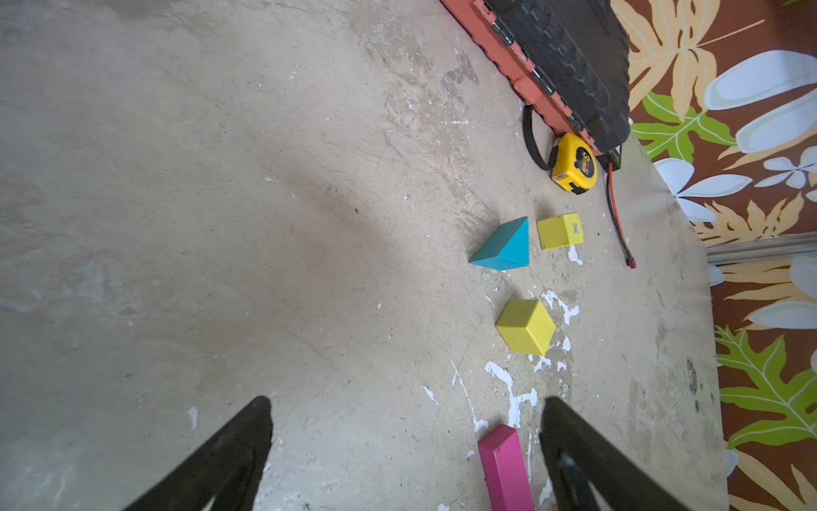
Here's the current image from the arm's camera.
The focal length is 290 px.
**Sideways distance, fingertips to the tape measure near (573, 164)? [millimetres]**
right by 187 millimetres

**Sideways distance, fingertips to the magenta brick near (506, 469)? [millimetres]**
right by 73 millimetres

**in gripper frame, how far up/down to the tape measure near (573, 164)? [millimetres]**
up by 27 millimetres

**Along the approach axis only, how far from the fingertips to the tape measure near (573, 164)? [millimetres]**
257 millimetres

